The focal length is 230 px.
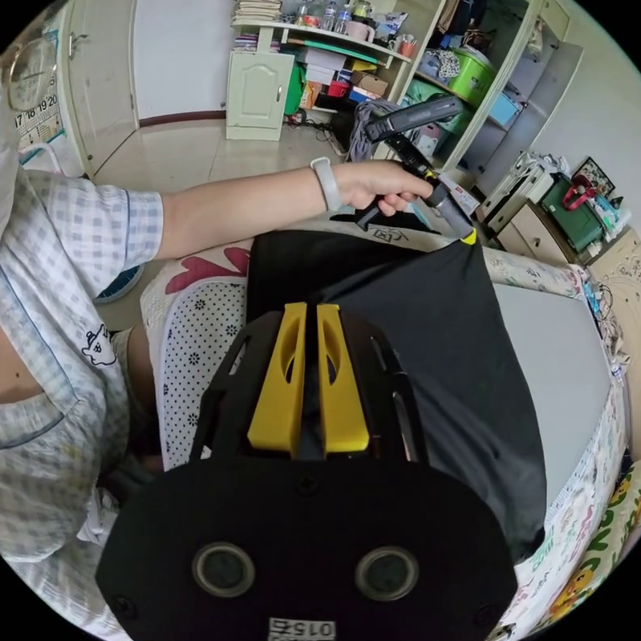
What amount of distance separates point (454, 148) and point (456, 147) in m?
0.230

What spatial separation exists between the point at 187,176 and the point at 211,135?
0.693 m

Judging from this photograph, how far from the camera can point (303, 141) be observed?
1596mm

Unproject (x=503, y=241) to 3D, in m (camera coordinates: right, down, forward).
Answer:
(1.533, -0.631, 1.463)

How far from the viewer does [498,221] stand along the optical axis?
1.515m

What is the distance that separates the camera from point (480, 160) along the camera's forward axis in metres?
1.880

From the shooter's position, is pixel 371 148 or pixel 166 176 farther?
pixel 371 148

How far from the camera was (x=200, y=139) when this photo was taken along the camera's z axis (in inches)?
53.38

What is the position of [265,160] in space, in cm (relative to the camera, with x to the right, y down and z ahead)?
(-39.1, -114.0, 135.3)

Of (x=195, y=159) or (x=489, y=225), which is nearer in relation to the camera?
(x=195, y=159)

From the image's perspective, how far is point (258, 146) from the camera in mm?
1427

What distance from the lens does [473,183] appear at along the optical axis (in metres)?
2.033

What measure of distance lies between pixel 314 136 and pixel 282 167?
743mm

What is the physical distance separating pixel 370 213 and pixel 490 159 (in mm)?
2917

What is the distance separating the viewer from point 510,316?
42.6 centimetres

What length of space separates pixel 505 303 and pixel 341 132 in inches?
80.04

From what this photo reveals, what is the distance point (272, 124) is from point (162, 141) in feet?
3.268

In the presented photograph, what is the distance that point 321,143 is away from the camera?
5.409ft

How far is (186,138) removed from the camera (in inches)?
52.74

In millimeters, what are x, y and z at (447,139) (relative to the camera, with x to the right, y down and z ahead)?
(1311, -1800, 1641)
